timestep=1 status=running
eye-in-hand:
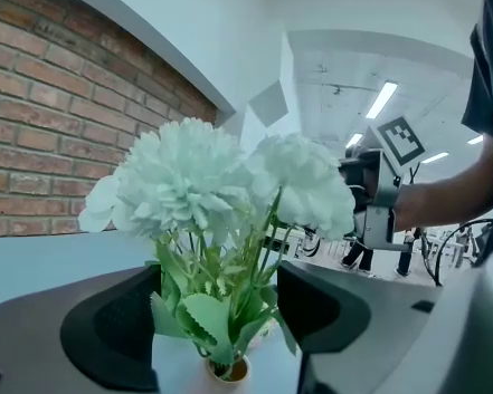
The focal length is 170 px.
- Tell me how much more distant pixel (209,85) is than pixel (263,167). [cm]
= 55.6
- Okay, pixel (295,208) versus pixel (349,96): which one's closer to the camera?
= pixel (295,208)
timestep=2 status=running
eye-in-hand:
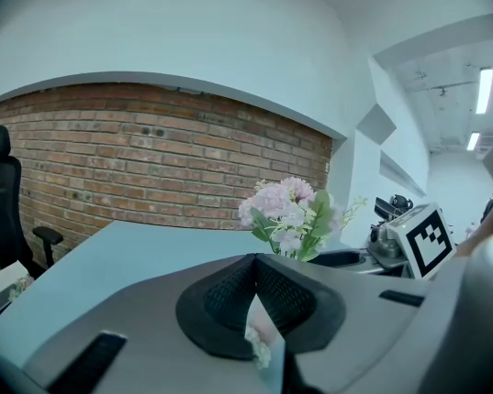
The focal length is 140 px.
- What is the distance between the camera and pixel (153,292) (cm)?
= 5.4
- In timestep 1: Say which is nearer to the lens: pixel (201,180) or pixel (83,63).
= pixel (201,180)
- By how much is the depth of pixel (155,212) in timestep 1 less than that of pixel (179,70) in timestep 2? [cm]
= 34.6
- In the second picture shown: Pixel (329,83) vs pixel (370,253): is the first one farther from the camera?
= Yes.
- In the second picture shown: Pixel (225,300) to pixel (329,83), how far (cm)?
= 109.6
